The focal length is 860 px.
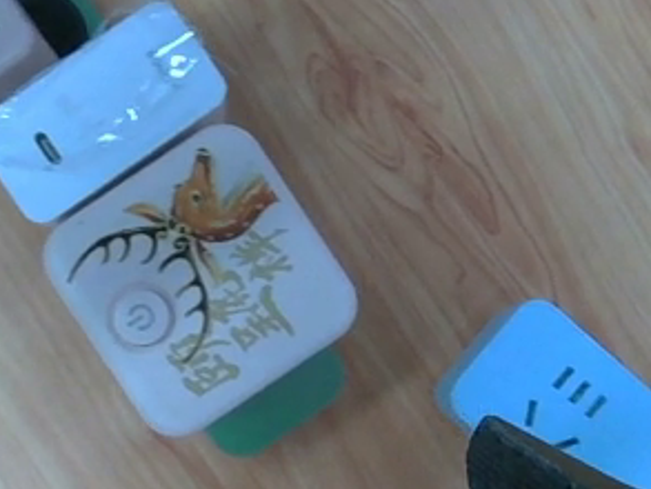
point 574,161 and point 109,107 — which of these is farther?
point 574,161

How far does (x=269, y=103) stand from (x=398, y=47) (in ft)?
0.15

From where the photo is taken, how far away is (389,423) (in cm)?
28.1

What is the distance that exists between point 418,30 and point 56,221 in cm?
14.9

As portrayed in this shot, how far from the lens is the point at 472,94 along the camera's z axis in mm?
293

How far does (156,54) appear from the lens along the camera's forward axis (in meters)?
0.20

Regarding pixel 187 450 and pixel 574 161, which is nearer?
pixel 187 450

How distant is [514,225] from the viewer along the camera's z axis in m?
0.29

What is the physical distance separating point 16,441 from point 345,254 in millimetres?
124

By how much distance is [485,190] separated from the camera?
0.955 ft

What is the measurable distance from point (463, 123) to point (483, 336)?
0.07 m

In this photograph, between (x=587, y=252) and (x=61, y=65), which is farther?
(x=587, y=252)

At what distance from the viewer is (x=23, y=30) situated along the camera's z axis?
0.669ft

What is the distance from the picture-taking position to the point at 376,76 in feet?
0.95

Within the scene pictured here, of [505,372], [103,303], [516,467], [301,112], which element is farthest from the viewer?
[301,112]

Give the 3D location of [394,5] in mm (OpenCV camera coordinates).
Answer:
(21, -77, 293)

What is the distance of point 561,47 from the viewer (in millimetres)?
298

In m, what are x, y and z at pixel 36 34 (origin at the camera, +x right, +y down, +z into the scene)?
(-0.070, -0.051, 0.207)

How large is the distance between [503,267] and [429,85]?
64mm

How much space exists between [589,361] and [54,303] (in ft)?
0.55

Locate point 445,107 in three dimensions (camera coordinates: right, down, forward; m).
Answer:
(0.038, -0.044, 0.292)

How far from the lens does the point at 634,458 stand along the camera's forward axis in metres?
0.26

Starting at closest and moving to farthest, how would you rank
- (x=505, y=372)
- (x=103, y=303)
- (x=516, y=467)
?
(x=516, y=467)
(x=103, y=303)
(x=505, y=372)
